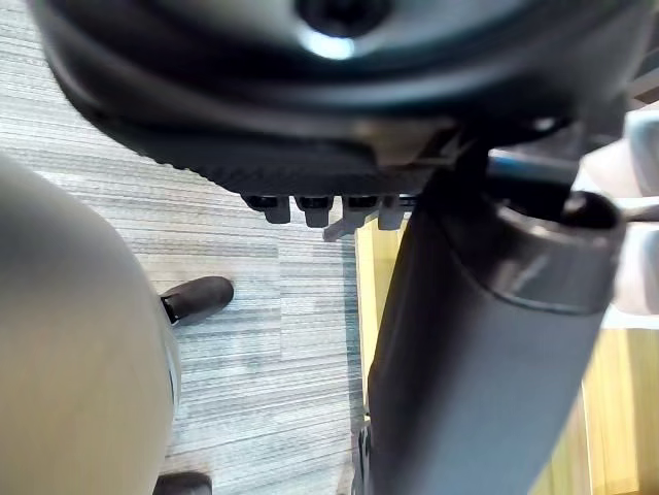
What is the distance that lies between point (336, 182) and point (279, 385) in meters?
0.555

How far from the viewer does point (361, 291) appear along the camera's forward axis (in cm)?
54.5

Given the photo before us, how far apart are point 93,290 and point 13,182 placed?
0.199ft

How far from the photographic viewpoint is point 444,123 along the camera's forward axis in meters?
0.047

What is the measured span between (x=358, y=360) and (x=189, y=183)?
456 mm

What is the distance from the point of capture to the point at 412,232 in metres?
0.058

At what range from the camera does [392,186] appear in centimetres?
6.7

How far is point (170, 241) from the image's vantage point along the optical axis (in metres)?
0.502

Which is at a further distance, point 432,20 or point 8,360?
point 8,360

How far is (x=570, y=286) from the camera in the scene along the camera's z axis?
0.138ft

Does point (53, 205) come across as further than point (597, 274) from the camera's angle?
Yes

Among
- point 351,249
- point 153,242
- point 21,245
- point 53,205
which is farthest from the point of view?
point 351,249

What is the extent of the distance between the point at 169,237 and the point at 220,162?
0.512m

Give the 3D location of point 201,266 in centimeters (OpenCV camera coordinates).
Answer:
(-24.1, 0.5, 51.9)

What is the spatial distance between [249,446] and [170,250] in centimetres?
35.9

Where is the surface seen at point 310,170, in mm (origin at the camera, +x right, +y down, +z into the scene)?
(-7, -19, 63)

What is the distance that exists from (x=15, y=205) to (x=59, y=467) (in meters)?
0.108

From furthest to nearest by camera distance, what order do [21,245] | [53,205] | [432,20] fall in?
[53,205] → [21,245] → [432,20]

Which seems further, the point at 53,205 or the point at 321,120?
the point at 53,205

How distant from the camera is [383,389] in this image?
6.4cm

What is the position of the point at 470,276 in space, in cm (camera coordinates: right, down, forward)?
(1.9, 0.2, 4.6)

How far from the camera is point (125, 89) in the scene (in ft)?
0.150

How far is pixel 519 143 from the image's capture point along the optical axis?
0.149 feet
